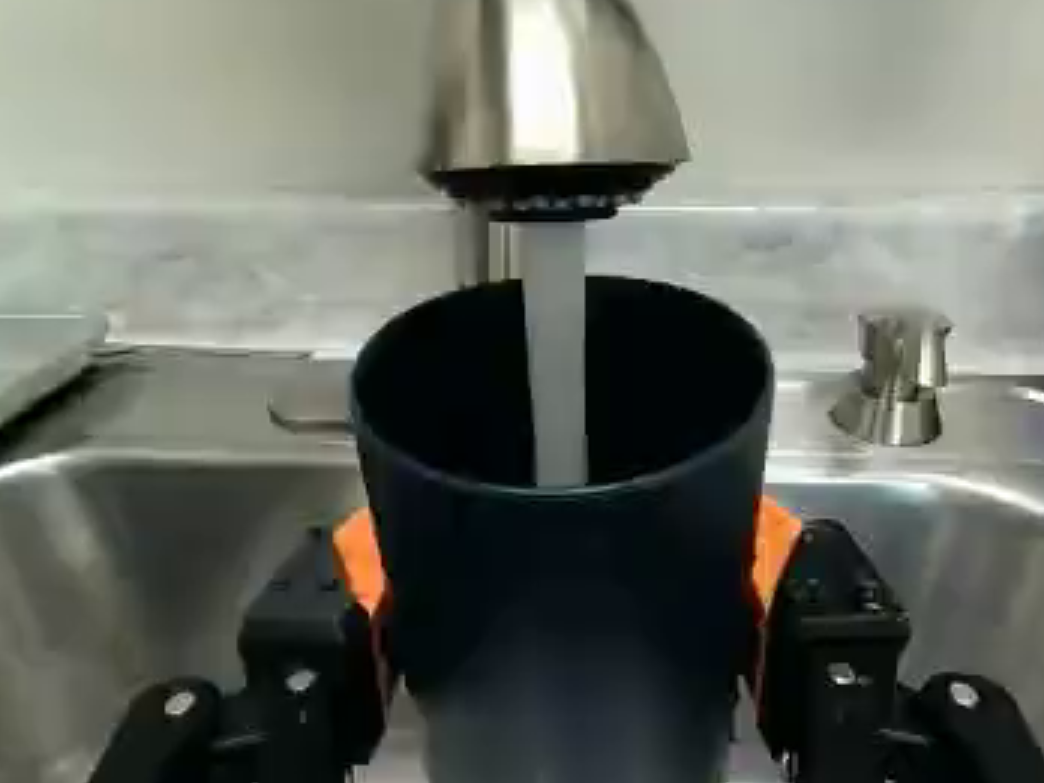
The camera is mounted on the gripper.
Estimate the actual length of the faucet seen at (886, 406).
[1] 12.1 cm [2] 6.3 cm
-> 2
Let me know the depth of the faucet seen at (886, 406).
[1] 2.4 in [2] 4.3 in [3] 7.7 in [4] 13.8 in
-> 4
